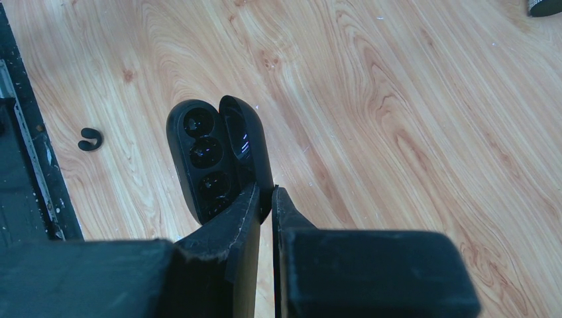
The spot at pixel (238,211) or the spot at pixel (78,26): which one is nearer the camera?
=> The spot at pixel (238,211)
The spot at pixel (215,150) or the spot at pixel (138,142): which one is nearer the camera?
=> The spot at pixel (215,150)
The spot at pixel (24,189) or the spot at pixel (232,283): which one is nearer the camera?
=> The spot at pixel (232,283)
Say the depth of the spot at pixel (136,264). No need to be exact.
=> About 3 cm
